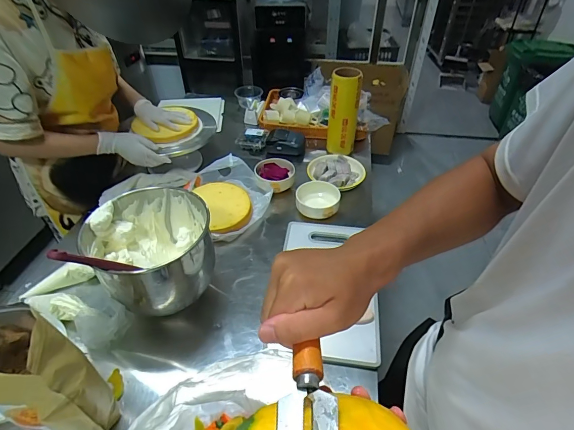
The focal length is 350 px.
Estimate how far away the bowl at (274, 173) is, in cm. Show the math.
Edges: (254, 171), (295, 171)
True size ≈ 12.3 cm
Size in pixels = 295 − 254 = 41 px
Depth = focal length × true size / size in pixels = 350 × 12.3 / 41 = 105.0 cm
